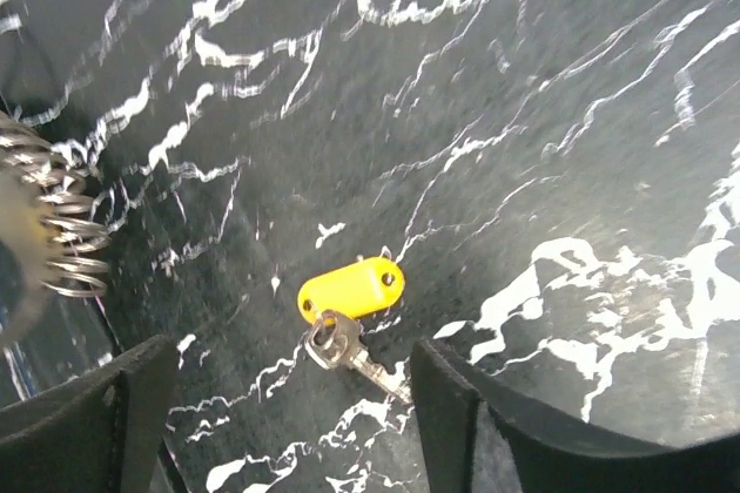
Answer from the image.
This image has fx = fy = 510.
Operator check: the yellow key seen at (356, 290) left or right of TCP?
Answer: right
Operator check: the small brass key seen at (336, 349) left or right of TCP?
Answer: right
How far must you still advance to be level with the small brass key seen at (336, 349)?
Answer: 4.3 cm
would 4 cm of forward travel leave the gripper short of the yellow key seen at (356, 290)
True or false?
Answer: true
